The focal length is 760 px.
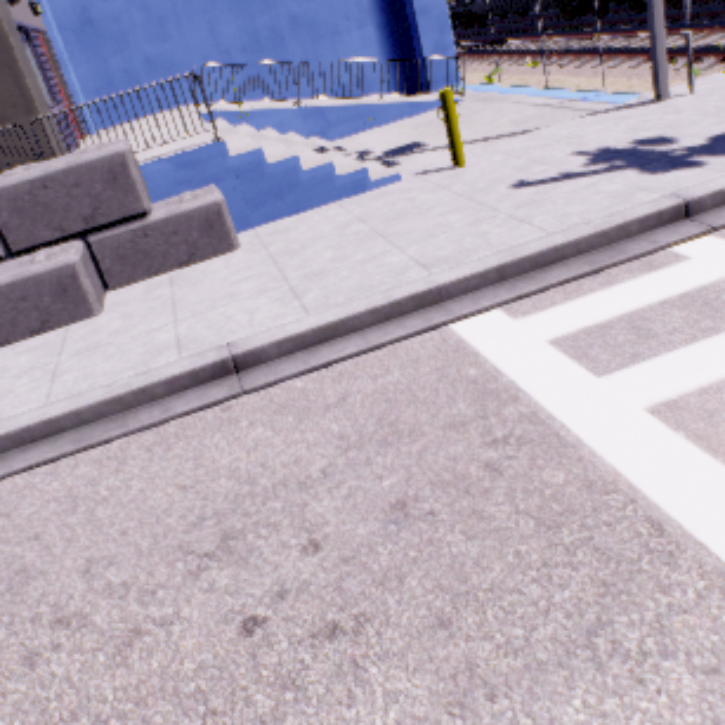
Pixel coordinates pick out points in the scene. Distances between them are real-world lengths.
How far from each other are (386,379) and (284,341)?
1.27 meters

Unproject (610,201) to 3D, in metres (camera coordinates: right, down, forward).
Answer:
(2.79, -1.82, 8.62)

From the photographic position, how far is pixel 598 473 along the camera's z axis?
189 inches

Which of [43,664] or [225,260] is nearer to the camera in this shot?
[43,664]

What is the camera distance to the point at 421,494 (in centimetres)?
504

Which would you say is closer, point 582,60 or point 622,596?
point 622,596

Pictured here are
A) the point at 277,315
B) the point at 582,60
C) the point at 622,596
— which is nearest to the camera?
the point at 622,596

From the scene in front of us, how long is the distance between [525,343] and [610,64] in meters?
13.1

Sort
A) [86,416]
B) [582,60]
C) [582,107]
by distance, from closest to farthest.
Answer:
[86,416], [582,107], [582,60]

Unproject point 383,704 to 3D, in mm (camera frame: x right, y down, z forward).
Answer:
(96, 1636, 3634)

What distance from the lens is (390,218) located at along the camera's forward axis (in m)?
10.3

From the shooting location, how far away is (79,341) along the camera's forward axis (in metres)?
8.88

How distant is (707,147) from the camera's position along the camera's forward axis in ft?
31.4

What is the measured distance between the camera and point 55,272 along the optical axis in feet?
30.5

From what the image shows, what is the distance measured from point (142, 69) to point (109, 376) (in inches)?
574

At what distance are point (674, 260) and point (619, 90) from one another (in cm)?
896

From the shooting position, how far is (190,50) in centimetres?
1964

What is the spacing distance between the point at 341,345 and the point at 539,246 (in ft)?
7.61

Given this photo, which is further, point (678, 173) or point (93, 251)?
point (93, 251)

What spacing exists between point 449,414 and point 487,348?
1.08 meters

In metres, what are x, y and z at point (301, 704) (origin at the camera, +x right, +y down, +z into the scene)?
(-0.31, 1.69, 3.75)

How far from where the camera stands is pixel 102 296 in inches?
399

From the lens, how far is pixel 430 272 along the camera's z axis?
7999 millimetres
